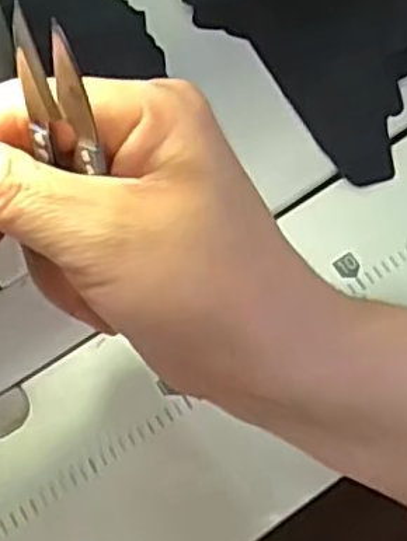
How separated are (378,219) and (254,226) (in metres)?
0.201

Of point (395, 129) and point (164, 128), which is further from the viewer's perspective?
point (395, 129)

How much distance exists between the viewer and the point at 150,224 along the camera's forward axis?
0.656ft

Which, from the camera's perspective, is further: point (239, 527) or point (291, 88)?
point (291, 88)

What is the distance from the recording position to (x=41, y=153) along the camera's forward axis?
214 mm

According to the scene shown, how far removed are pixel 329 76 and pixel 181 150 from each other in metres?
0.218

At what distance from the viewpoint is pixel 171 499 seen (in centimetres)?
36.2

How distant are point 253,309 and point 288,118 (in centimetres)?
21.9

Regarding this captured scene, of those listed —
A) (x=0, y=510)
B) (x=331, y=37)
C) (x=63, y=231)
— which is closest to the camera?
(x=63, y=231)

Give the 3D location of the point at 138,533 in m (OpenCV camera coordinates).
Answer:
(-0.028, 0.112, 0.358)

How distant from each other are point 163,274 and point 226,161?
37 millimetres

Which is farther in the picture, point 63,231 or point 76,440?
point 76,440

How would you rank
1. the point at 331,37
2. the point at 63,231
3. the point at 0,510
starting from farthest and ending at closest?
the point at 331,37, the point at 0,510, the point at 63,231

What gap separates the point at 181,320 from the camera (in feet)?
0.663

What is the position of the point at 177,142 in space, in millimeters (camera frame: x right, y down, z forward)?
(-7, -33, 207)

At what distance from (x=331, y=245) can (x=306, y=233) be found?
1.4 centimetres

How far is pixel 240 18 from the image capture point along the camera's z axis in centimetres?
40.4

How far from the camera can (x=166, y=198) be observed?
20.2 cm

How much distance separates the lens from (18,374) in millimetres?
372

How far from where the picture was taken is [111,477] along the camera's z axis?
14.30 inches

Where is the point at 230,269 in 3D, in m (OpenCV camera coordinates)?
(0.007, 0.000, 0.205)

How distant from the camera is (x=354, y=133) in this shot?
40.4 centimetres
